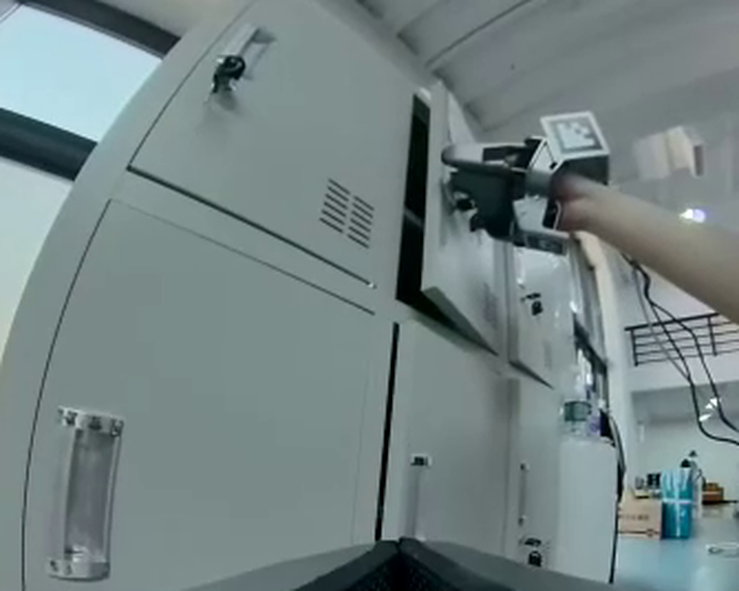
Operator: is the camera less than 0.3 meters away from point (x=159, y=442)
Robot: Yes.
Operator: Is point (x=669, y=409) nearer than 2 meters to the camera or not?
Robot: No.
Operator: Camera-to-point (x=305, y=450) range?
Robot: 0.258 meters.
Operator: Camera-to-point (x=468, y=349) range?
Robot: 0.468 meters.
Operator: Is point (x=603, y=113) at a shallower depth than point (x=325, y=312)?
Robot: No.
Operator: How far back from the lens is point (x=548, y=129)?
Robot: 0.353 meters.
